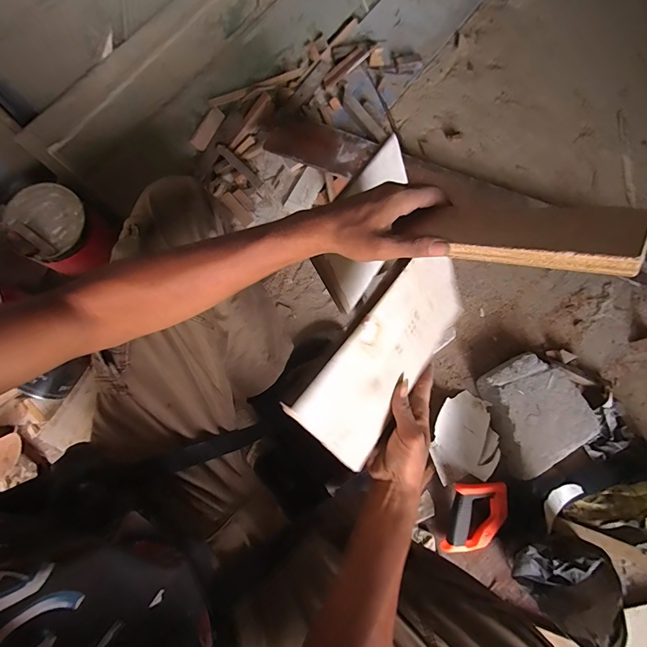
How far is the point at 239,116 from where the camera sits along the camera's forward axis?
0.863 m

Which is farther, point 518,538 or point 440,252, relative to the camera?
point 518,538

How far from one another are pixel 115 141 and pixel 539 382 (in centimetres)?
98.9

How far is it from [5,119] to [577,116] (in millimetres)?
1281

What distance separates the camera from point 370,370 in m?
0.363

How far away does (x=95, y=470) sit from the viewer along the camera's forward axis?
378 mm

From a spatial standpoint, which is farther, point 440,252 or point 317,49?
point 317,49

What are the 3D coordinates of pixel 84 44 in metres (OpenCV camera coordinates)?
(-0.443, -0.517, 0.670)

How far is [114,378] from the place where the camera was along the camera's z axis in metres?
0.432

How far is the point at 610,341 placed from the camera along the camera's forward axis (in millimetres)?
805

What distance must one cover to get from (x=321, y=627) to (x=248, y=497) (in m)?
0.147

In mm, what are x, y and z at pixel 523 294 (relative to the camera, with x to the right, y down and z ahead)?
(458, -67, 829)

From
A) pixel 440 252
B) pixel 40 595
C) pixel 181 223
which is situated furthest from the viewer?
pixel 181 223

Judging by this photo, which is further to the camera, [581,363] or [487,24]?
[487,24]

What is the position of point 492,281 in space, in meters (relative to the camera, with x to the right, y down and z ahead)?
(0.391, -0.098, 0.839)

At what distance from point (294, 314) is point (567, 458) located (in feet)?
2.005

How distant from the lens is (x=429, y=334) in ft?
1.425

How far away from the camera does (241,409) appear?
2.068ft

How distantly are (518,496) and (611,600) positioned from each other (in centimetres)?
18.2

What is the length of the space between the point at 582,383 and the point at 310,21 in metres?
1.084

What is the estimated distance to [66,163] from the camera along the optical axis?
27.70 inches

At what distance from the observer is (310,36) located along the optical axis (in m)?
0.926

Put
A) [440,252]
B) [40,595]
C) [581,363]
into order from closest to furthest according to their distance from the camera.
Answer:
1. [40,595]
2. [440,252]
3. [581,363]
